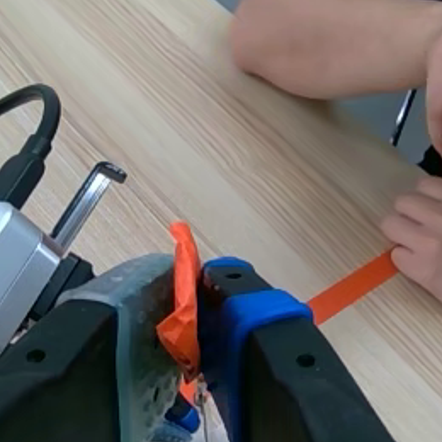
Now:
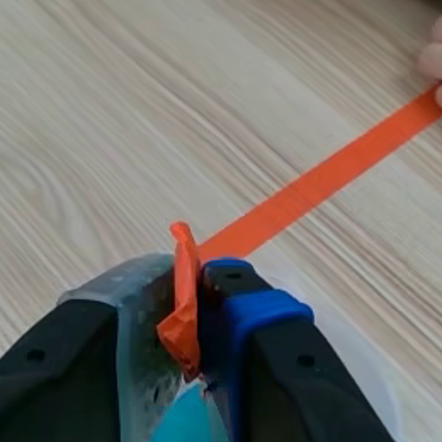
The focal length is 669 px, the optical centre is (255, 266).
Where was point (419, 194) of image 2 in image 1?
[368, 341]
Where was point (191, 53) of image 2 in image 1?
[198, 210]
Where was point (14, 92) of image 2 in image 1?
hidden
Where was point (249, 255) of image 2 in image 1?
hidden
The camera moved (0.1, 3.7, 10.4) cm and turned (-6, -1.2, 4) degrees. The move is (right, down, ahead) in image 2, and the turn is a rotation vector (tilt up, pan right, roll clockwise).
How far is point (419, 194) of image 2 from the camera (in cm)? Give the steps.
In image 1: (368, 341)
Lens distortion: small
With the camera's turn undone = (368, 341) rotated by (6, 1.2, -4) degrees = (384, 262)
Disparity in y = 262 - 194 = 68 px
Pixels from centre = 262 - 266 = -4 px
Depth = (focal length × move down - pixels from centre × move ahead) / disparity = (669 × 3.7 - (-4) × 10.4) / 68 = (2475.3 - (-41.6)) / 68 = 2516.9 / 68 = 37.0 cm
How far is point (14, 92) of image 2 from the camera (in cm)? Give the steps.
In image 1: hidden, so can't triangulate
Depth by eye ≈ 39.2 cm
